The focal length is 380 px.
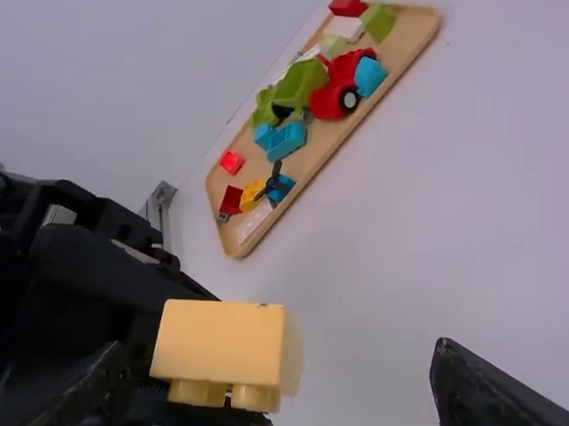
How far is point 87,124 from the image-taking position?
2.372 feet

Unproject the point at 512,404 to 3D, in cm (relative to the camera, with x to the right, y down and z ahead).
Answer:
(3.8, 3.2, 6.2)

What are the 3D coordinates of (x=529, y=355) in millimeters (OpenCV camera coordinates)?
(139, 81, 211)

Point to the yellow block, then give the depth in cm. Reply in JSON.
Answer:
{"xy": [221, 341], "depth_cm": 8.9}

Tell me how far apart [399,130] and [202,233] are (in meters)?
0.365

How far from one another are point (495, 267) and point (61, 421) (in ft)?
0.844

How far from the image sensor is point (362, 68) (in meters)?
0.421

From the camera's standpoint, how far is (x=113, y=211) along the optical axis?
0.161 metres

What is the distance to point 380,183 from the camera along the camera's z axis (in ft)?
1.206

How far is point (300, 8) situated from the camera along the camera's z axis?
0.715 metres

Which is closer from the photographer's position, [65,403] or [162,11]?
[65,403]

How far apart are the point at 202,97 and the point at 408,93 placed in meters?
0.467

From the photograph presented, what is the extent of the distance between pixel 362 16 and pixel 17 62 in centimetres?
58.0

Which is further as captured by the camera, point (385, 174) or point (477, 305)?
point (385, 174)

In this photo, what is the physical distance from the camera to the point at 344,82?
0.444m

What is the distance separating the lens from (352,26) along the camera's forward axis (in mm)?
529

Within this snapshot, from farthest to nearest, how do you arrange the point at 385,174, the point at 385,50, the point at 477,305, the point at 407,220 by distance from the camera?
the point at 385,50 > the point at 385,174 > the point at 407,220 > the point at 477,305

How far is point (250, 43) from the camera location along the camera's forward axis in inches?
28.43
